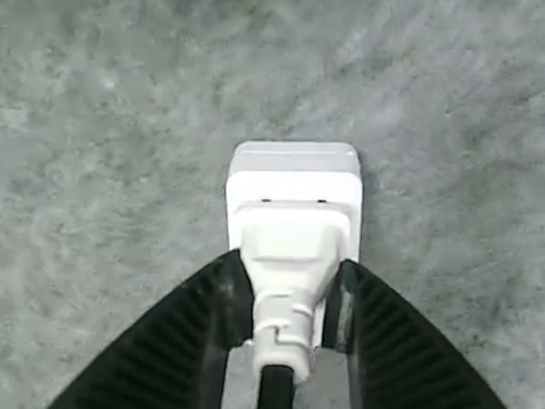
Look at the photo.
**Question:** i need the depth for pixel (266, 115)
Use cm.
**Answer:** ~14.4 cm

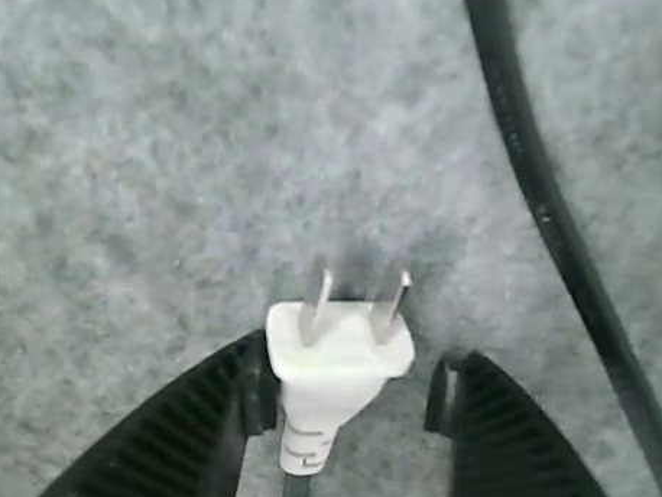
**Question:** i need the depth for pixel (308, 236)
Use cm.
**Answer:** ~11.2 cm

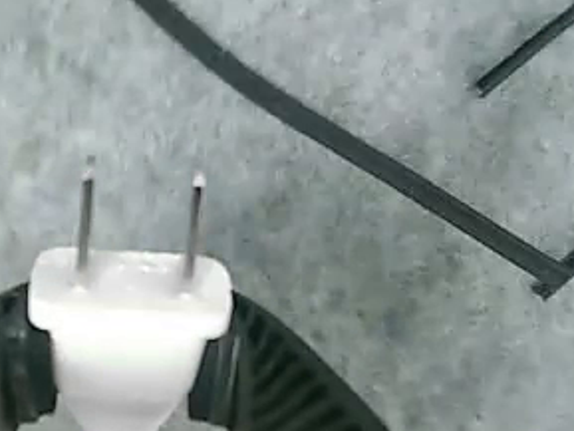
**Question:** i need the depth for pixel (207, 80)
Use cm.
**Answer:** ~18.4 cm

